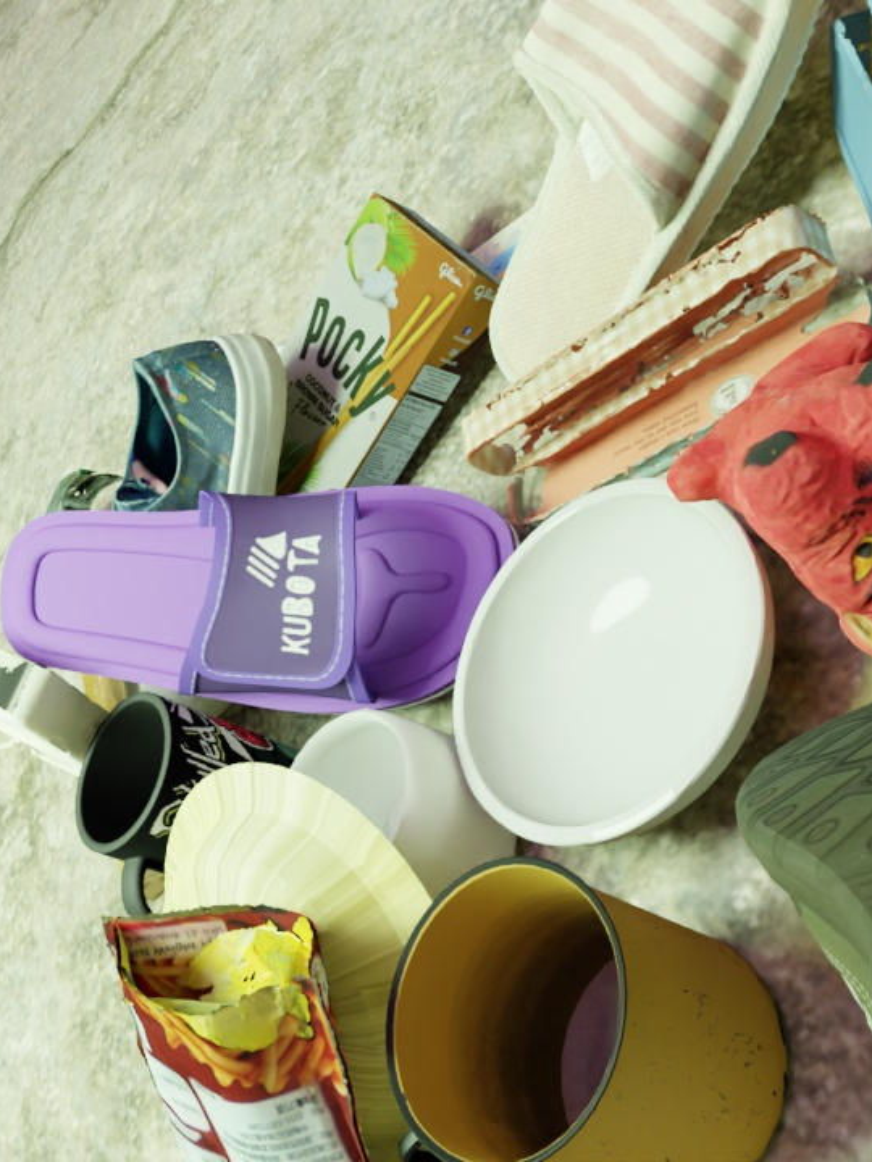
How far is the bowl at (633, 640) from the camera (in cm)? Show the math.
Edge pixels: (614, 482), (612, 840)
Physical span ≈ 14.1 cm
Span in pixels = sqrt((614 - 612)^2 + (840 - 482)^2) = 358 px
Focal length ≈ 1480 px
Distance = focal length * physical span / span in pixels = 1480 * 14.1 / 358 = 58.3 cm
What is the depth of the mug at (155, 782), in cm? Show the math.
Edge pixels: (284, 747), (126, 913)
Physical span ≈ 11.4 cm
Span in pixels = sqrt((284 - 126)^2 + (913 - 747)^2) = 229 px
Distance = focal length * physical span / span in pixels = 1480 * 11.4 / 229 = 73.7 cm
